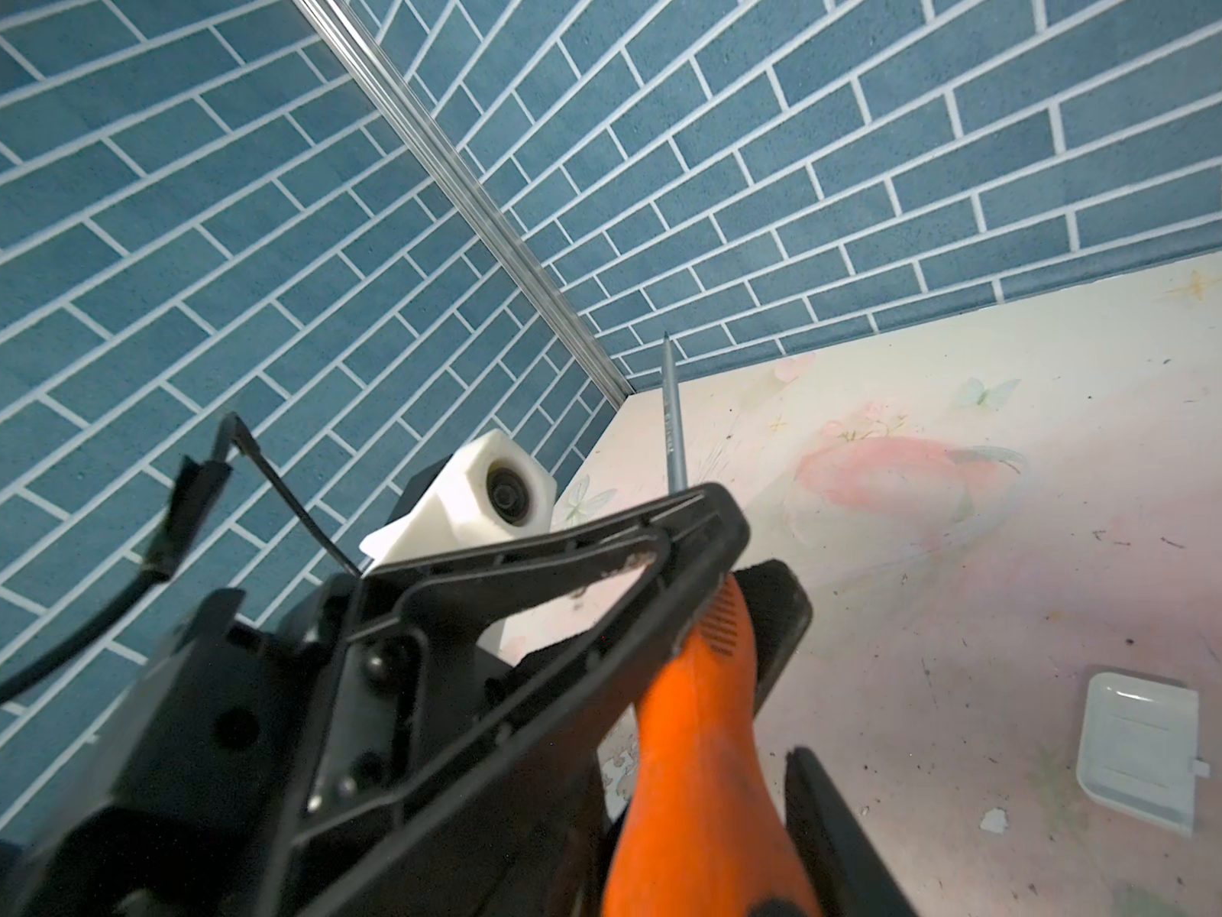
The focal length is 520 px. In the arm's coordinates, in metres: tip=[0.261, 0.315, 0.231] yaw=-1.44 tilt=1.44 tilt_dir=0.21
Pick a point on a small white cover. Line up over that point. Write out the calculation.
Small white cover: pixel (1139, 766)
Where the gripper would land: (680, 776)
Error right in the image ~ 0.098 m
Error up in the image ~ 0.065 m
Image right, in the arm's axes = (cos(yaw), sin(yaw)) = (cos(-1.44), sin(-1.44)) = (0.130, -0.991)
Image up, in the arm's axes = (-sin(yaw), cos(yaw)) = (0.991, 0.130)
Move = error right * image right + error up * image up = 0.098 * (0.130, -0.991) + 0.065 * (0.991, 0.130) = (0.077, -0.089) m
New position = tip + move = (0.261, 0.315) + (0.077, -0.089) = (0.338, 0.226) m
Distance to move = sqrt(0.077**2 + (-0.089)**2) = 0.118 m
Lined up already (within 0.02 m)? 0.118 >= 0.02, so no
